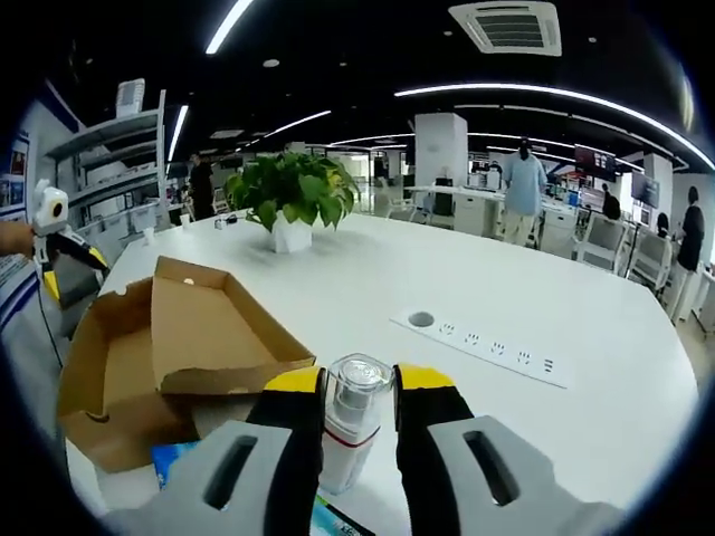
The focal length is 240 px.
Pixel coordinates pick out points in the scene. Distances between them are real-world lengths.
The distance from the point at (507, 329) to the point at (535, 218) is 236.3cm.
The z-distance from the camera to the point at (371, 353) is 28.6cm.
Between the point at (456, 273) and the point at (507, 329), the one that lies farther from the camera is the point at (456, 273).
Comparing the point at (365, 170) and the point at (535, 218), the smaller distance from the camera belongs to the point at (535, 218).
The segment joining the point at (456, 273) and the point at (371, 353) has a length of 31.2cm.
